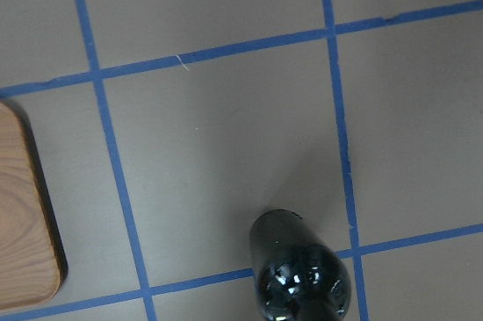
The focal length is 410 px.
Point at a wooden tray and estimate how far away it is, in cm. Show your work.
Pixel: (12, 262)
Endpoints: (12, 110), (12, 307)
Size in pixels = 307 − 110 = 197 px
True size ≈ 21.6 cm
Depth = focal length × true size ÷ size in pixels = 410 × 21.6 ÷ 197 = 45.0 cm
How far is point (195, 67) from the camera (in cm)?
41.6
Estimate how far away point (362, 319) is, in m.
0.477
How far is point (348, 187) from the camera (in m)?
0.447
